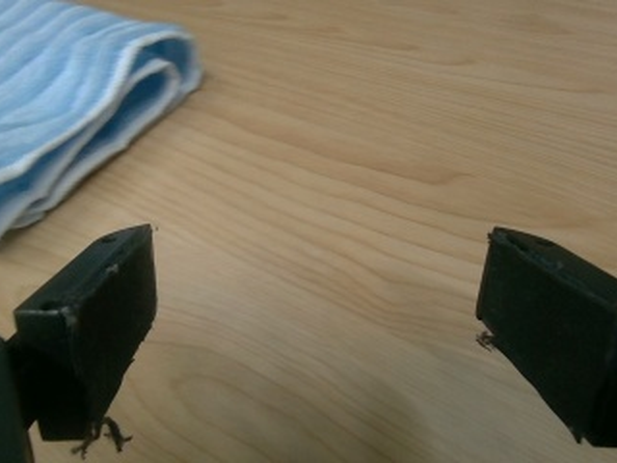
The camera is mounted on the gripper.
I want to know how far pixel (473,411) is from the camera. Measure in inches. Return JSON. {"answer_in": 4.9}
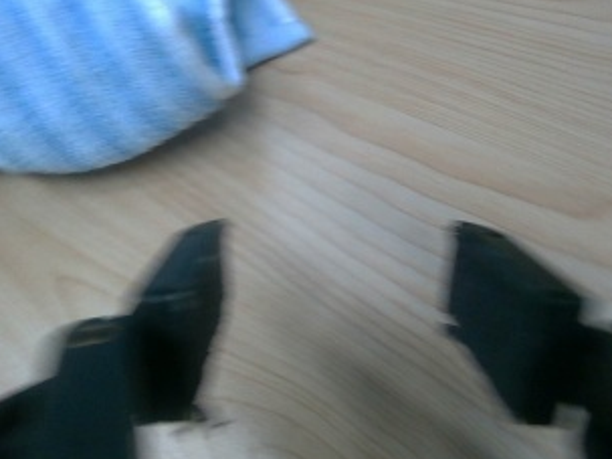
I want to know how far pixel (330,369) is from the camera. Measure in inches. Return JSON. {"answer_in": 5.3}
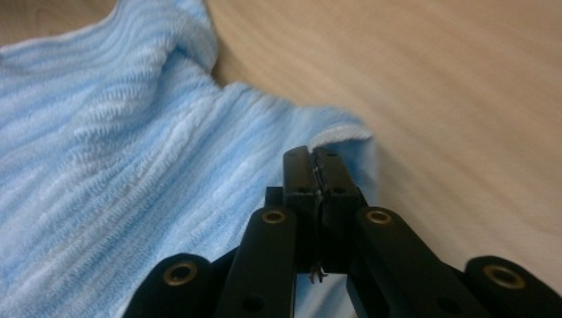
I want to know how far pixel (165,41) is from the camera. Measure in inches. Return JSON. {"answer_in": 6.6}
